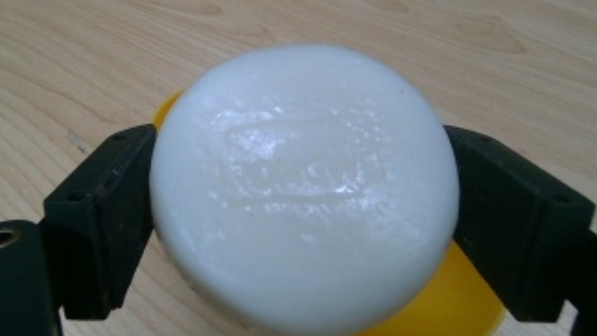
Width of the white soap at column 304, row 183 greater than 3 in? no
